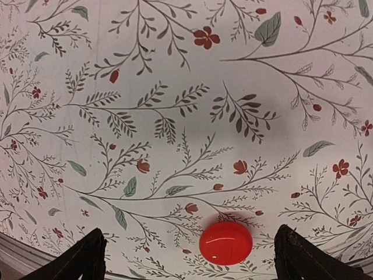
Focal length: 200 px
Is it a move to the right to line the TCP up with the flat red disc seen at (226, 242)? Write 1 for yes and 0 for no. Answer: 1
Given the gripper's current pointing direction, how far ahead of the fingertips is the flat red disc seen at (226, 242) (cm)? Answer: about 3.7 cm
